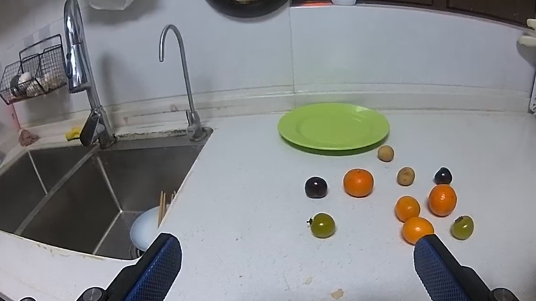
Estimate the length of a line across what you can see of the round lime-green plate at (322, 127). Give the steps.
Actual size ≈ 21.7 cm
Opposite edges: (278, 127), (389, 127)
Apparent size = 389 - 278 = 111 px
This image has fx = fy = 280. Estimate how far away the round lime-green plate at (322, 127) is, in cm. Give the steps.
Distance = focal length · actual size / apparent size = 280 · 21.7 / 111 = 54.7 cm
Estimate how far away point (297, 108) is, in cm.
65.9
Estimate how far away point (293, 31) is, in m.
0.580
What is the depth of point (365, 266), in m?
0.274
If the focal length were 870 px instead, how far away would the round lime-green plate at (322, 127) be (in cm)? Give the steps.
Distance = focal length · actual size / apparent size = 870 · 21.7 / 111 = 170.1 cm
